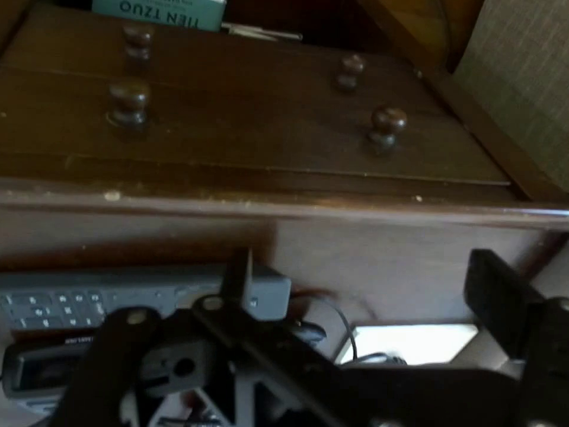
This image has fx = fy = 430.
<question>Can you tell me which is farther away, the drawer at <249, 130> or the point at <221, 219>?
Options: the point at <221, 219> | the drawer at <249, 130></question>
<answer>the drawer at <249, 130></answer>
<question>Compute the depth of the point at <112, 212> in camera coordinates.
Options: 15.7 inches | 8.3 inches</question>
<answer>8.3 inches</answer>
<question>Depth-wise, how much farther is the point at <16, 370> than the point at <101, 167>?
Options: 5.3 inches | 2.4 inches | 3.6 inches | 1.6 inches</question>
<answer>1.6 inches</answer>
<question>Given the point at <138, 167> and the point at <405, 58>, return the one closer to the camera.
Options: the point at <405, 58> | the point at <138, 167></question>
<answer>the point at <138, 167></answer>
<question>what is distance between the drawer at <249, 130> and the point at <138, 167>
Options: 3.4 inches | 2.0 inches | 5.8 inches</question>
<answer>3.4 inches</answer>
